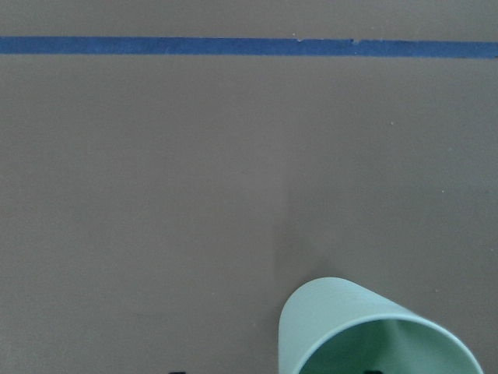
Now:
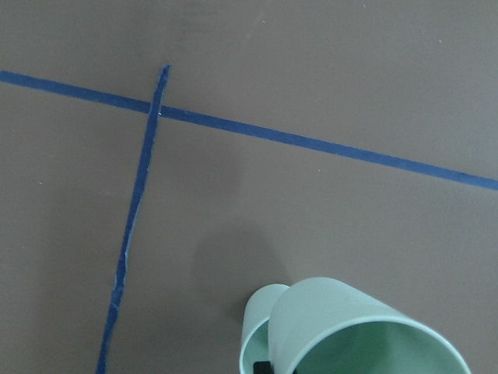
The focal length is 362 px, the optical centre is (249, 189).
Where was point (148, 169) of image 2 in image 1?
out of view
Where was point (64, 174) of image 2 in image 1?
[472, 171]
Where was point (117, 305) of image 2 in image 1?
out of view
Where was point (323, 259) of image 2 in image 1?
out of view
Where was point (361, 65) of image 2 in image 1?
out of view
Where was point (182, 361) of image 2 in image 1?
out of view
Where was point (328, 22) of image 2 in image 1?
out of view
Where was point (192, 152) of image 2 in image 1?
out of view
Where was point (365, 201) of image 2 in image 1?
out of view
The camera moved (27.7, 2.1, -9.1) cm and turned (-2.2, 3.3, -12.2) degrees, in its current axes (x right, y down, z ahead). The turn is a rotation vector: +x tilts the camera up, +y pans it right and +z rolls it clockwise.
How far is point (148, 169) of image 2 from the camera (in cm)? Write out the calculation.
Match in image 1: out of view, so can't triangulate
Depth by eye ≈ 31.5 cm
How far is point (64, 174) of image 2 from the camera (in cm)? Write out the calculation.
Match in image 1: (472, 171)
Lens distortion: small
Corrected for the turn = (472, 171) rotated by (2.2, -3.3, 12.2) degrees = (445, 202)
Disparity in x = 445 - 64 = 381 px
Pixels from centre = 445 - 249 = 196 px
Depth = (focal length · move right - pixels from centre · move ahead) / disparity = (362 · 27.7 - 196 · (-9.1)) / 381 = (10027.4 - (-1783.6)) / 381 = 11811 / 381 = 31.0 cm
